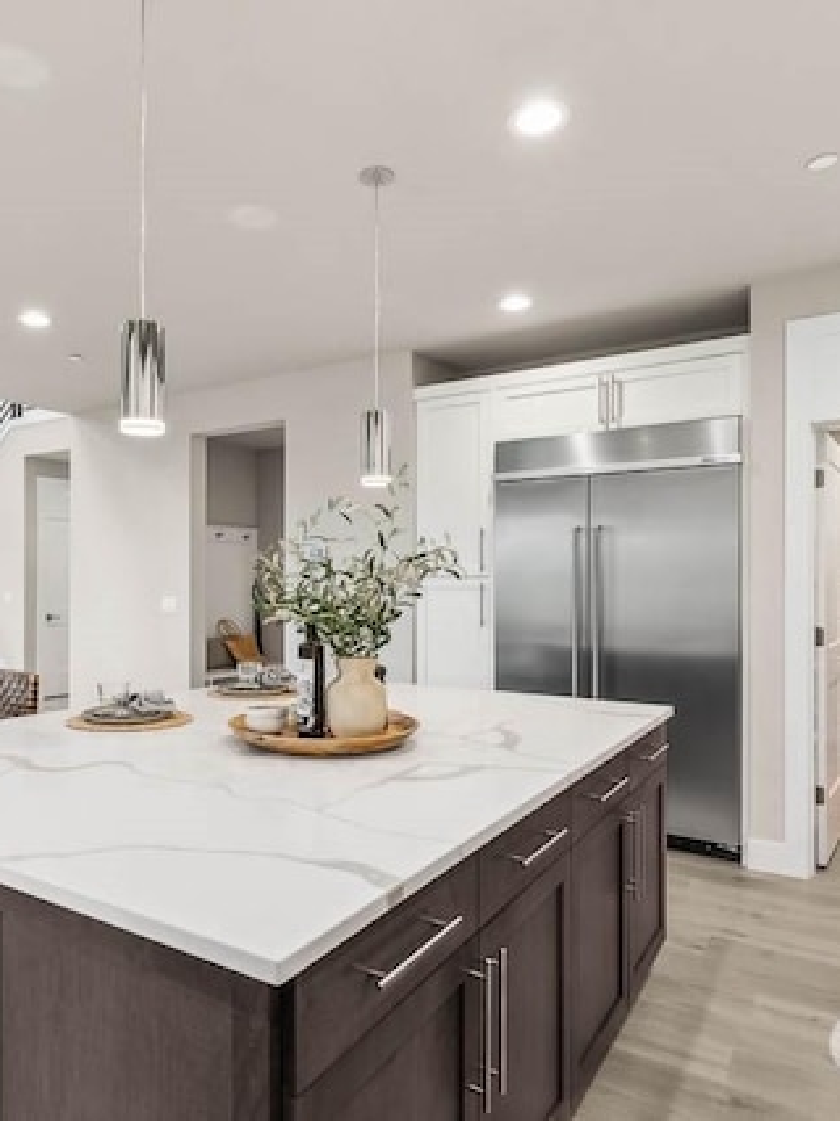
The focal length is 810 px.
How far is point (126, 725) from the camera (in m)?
2.36
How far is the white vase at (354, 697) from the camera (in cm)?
205.5
